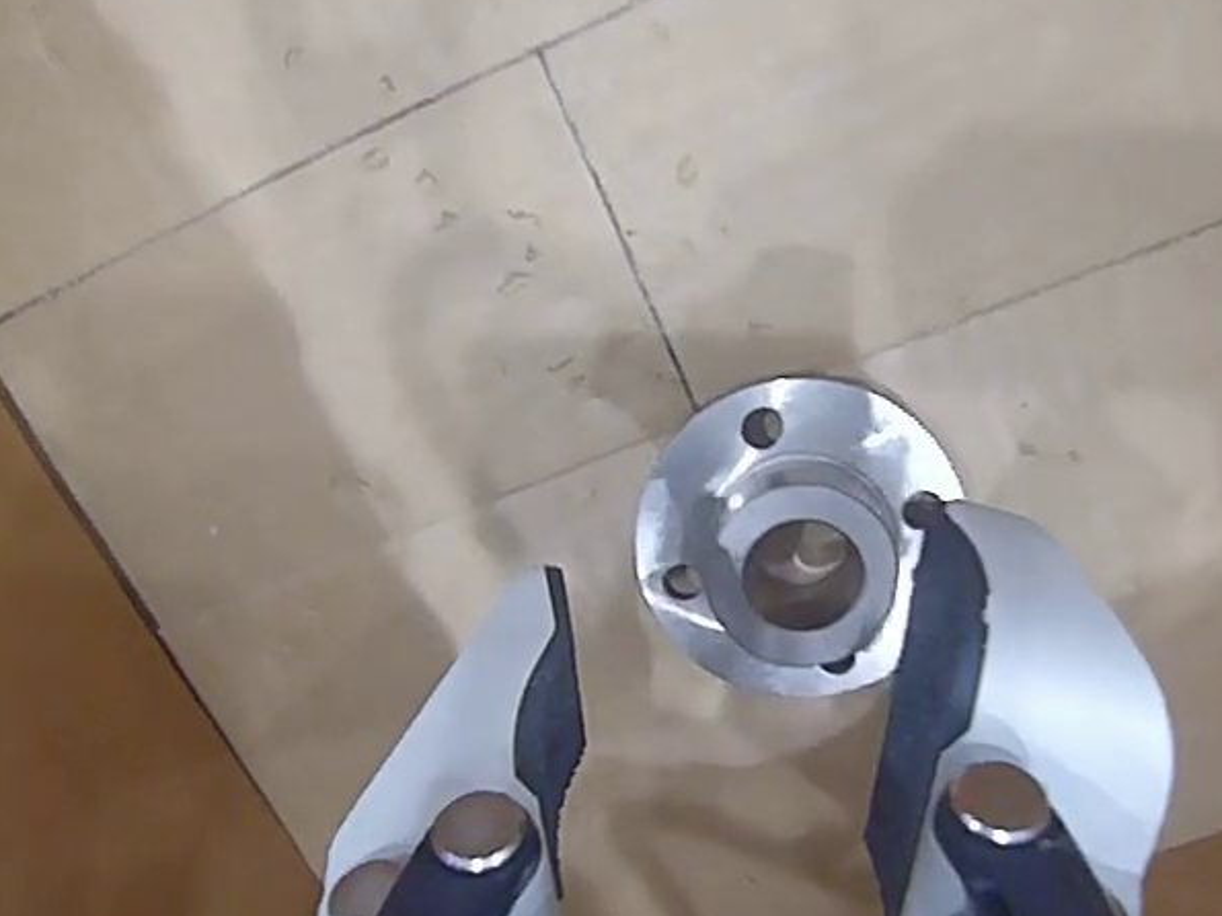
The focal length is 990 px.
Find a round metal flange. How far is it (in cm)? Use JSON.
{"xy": [779, 518], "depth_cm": 14.8}
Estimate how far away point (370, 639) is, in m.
0.182
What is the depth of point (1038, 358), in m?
0.159
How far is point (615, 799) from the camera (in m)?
0.193
